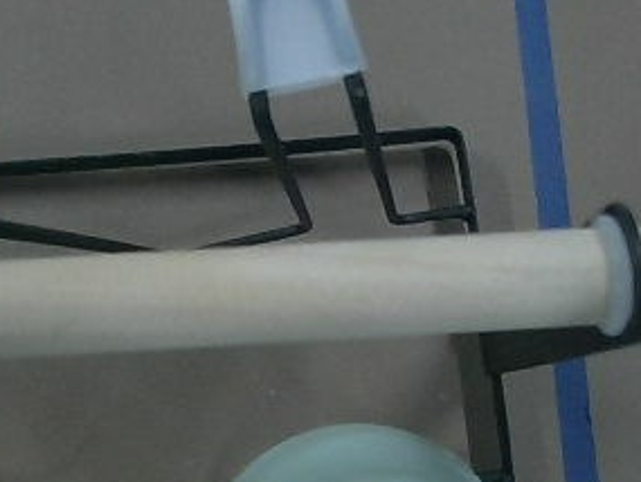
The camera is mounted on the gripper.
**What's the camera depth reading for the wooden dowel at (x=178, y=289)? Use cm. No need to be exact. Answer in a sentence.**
It's roughly 14 cm from the lens.

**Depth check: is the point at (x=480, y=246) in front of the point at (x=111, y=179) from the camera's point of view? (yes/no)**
yes

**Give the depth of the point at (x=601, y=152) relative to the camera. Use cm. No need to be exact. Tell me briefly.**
Somewhere near 33 cm.

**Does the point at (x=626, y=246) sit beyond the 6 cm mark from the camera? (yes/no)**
yes

